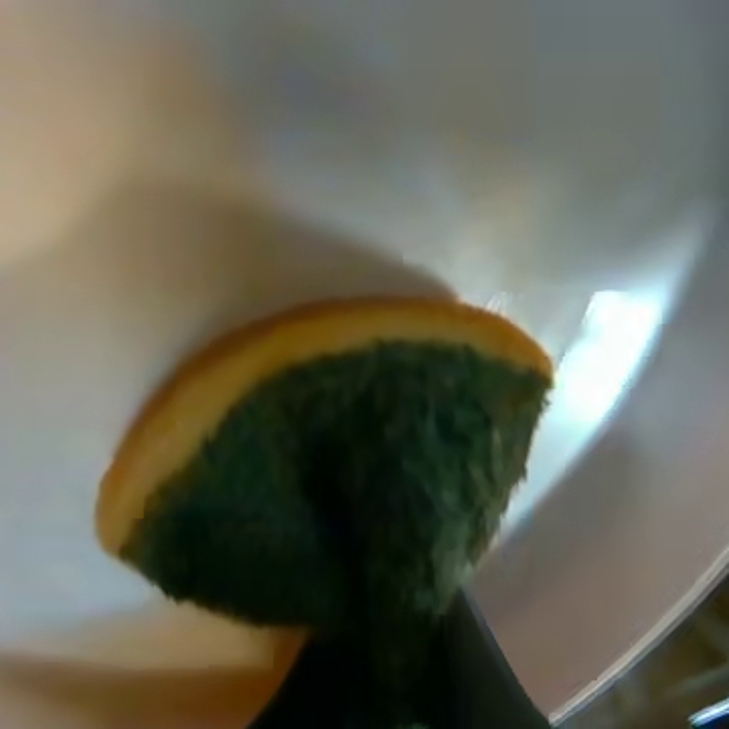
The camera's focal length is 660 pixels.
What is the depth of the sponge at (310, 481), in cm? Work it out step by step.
Real size ≈ 5.1 cm
Opposite edges: (243, 621), (399, 298)
Size in pixels = √((399 - 243)² + (621 - 298)²) = 359 px
Distance from the camera = focal length × real size / size in pixels = 660 × 5.1 / 359 = 9.4 cm
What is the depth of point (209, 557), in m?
0.09
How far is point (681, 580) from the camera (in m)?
0.12
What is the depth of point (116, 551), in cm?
9.2
